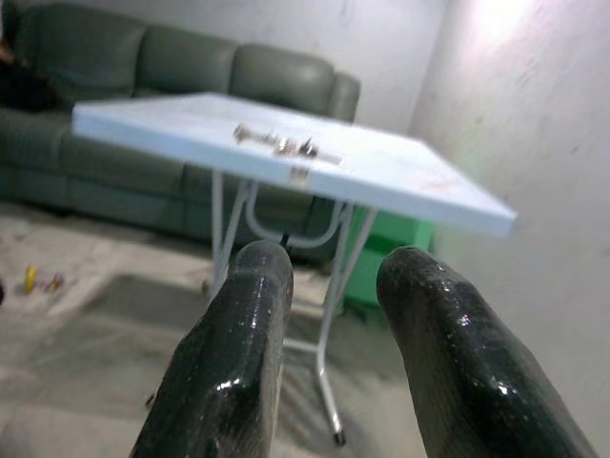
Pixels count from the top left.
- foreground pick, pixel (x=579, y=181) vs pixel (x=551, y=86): pixel (x=579, y=181)
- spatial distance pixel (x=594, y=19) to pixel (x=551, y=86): 16 centimeters
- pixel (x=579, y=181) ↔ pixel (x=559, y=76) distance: 31 centimeters
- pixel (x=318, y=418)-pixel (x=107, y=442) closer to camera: pixel (x=107, y=442)
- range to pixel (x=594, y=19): 91 centimeters
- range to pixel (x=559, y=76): 98 centimeters
